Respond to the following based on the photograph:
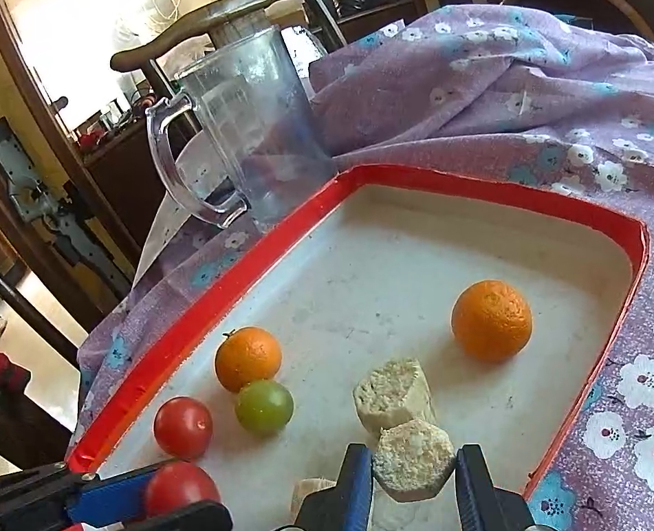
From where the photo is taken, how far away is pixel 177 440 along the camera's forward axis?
0.187m

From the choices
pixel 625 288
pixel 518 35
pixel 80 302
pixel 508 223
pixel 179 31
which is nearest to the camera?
pixel 625 288

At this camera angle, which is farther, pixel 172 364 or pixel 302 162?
pixel 302 162

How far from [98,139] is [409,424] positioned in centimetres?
127.8

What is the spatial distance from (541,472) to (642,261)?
10.6cm

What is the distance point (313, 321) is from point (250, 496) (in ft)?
0.339

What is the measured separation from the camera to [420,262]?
23.9 centimetres

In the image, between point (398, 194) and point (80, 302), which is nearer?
point (398, 194)

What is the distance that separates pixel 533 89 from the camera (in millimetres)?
314

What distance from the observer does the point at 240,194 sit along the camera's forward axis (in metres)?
0.324

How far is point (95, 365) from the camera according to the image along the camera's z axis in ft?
1.051

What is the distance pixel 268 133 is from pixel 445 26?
0.697 ft

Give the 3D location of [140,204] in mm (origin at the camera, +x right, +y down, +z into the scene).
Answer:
(-531, -189, 1117)

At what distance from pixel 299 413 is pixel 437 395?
2.66 inches

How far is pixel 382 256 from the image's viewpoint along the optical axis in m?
0.257

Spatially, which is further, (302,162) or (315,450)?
(302,162)

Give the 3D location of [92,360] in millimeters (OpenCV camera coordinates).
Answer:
(-209, 71, 325)

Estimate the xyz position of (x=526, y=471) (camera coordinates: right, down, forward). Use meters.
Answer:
(0.073, 0.075, 0.130)

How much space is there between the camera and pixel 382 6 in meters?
1.262

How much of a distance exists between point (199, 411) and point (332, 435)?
6.9cm

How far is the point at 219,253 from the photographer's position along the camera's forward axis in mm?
351

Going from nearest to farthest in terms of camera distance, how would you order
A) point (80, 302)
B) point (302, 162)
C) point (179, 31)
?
point (302, 162) → point (179, 31) → point (80, 302)

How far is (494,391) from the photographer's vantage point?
162 mm
